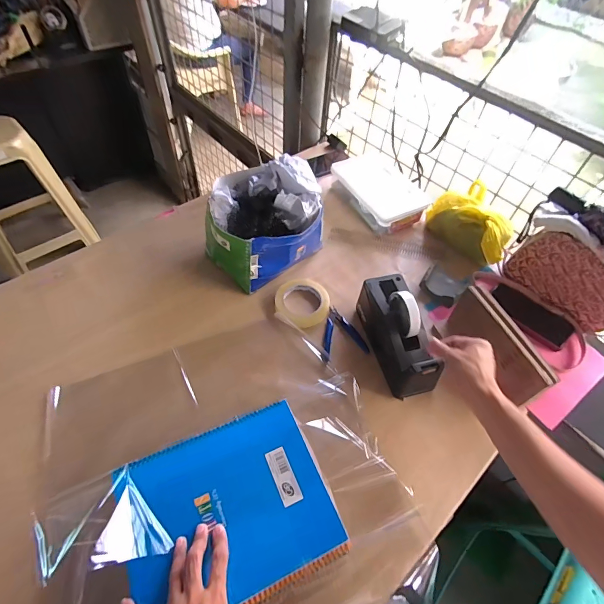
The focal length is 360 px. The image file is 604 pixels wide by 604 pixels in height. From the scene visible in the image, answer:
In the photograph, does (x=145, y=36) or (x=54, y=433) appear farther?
(x=145, y=36)

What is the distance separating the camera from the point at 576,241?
68.7cm

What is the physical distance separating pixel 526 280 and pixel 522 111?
0.341 m

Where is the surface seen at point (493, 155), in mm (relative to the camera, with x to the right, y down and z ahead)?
(431, -329, 818)

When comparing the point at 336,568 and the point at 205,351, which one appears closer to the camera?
the point at 336,568

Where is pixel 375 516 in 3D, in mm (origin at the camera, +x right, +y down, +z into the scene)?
(108, 314, 533)

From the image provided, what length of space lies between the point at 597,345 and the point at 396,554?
69.6 cm

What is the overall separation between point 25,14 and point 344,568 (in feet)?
8.307

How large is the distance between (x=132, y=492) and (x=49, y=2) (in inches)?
95.20

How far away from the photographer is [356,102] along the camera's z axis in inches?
41.10

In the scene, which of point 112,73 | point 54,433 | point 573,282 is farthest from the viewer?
point 112,73

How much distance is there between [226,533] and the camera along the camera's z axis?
0.448 m

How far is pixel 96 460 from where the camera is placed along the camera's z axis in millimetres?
554

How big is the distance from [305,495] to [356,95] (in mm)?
1021

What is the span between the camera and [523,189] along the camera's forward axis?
81.0 centimetres

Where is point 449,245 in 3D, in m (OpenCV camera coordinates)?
(0.360, -0.138, 0.883)

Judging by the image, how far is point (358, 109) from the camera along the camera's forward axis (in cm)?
104.9

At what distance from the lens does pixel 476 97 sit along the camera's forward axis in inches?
30.79

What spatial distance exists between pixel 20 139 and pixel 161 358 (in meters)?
1.709

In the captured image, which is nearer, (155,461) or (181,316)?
(155,461)

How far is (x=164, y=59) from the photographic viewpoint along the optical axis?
70.21 inches

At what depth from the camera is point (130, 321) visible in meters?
0.713

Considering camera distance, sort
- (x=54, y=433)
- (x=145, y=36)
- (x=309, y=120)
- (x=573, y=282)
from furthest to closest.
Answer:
(x=145, y=36)
(x=309, y=120)
(x=573, y=282)
(x=54, y=433)
